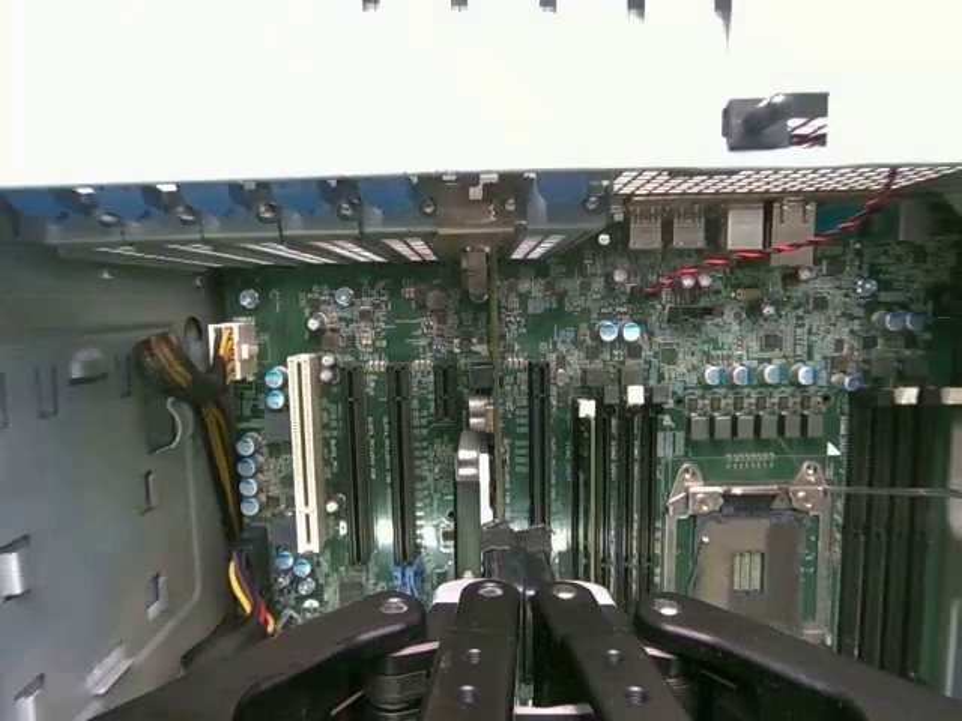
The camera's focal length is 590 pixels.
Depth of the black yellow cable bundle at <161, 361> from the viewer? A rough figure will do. 19 cm.
